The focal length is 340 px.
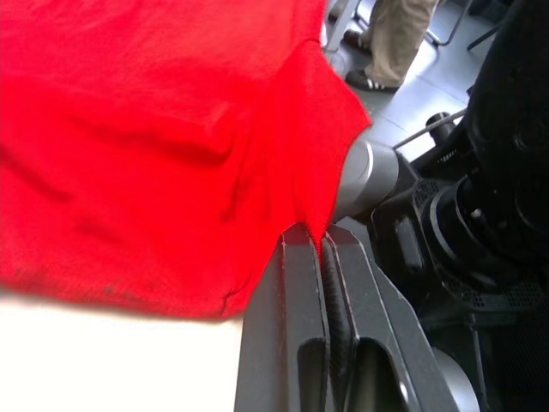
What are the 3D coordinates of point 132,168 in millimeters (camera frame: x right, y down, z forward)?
(-71, -19, 168)

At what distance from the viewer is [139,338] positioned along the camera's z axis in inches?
5.11

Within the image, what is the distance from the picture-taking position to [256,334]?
6.1cm

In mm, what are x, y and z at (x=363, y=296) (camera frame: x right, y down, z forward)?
(17, 17, 65)

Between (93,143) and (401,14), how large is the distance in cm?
130.6

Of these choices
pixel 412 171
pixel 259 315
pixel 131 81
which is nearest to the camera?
pixel 259 315

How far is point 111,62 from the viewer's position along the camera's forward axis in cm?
20.8

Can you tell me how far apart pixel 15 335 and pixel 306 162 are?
124 mm

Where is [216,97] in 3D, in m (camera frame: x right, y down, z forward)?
(-0.035, -0.066, 0.204)

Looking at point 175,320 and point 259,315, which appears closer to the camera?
point 259,315

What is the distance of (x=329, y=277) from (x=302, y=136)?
0.047 m

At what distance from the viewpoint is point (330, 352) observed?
0.207 ft

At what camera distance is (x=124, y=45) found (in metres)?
0.220

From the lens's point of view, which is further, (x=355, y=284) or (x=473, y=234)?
(x=473, y=234)

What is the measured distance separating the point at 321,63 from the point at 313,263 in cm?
8.1

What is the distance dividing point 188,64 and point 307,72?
0.129 m

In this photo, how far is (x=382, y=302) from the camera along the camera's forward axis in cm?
6.4

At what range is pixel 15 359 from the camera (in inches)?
4.80

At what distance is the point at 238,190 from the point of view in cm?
16.0

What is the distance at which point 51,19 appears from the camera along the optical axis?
232mm

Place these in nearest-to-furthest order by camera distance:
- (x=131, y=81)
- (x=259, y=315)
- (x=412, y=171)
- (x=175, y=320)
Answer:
(x=259, y=315) < (x=175, y=320) < (x=131, y=81) < (x=412, y=171)

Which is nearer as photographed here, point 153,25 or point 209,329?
point 209,329

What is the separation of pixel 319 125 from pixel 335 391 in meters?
0.070
